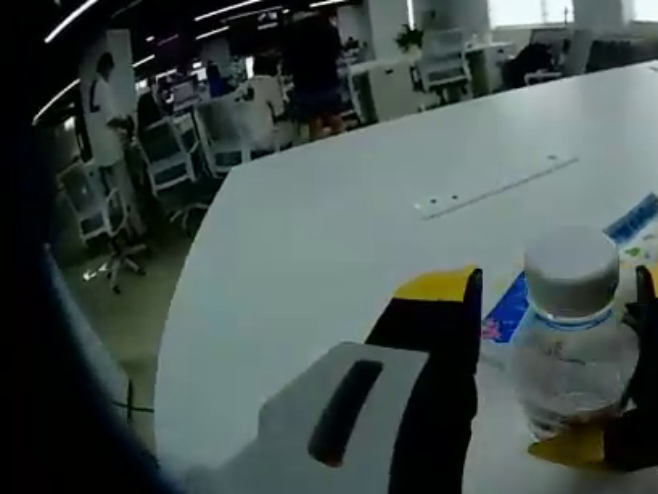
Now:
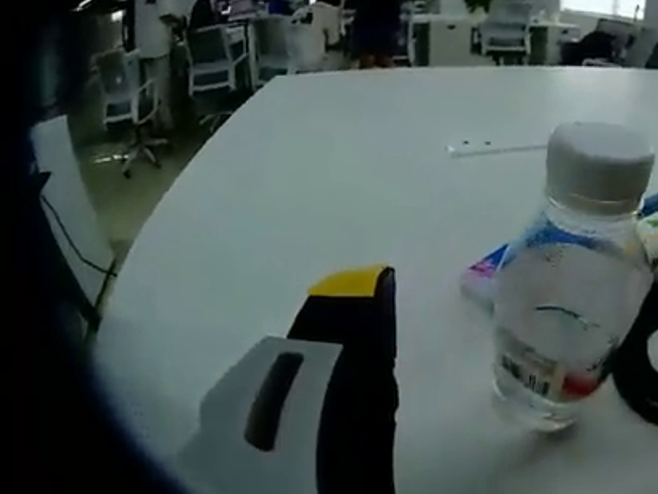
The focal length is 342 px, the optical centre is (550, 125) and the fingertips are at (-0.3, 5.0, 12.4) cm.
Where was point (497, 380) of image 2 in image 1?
[532, 432]
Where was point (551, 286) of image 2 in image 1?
[557, 369]
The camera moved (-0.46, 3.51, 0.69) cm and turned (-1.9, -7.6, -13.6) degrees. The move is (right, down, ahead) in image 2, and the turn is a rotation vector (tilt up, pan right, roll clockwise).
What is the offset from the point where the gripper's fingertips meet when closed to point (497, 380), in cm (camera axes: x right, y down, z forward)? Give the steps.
Same point in image 1: (532, 432)
Lens distortion: too large to triangulate
Depth ≈ 13.1 cm
Right of the camera ≈ -2.6 cm
Down from the camera ≈ 12.4 cm
From the fingertips = (right, down, depth) - fingertips = (-2.6, 12.4, 13.1) - (-0.3, 5.0, 12.4) = (-2.3, 7.4, 0.7) cm
Between the fingers? no
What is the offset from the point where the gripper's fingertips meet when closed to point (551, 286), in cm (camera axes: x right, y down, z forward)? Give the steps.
Same point in image 1: (557, 369)
Lens distortion: too large to triangulate
Depth ≈ 9.7 cm
Right of the camera ≈ 0.0 cm
Down from the camera ≈ 5.0 cm
From the fingertips = (right, down, depth) - fingertips = (0.0, 5.0, 9.7) - (-0.3, 5.0, 12.4) = (0.3, 0.0, -2.7) cm
Between the fingers? maybe
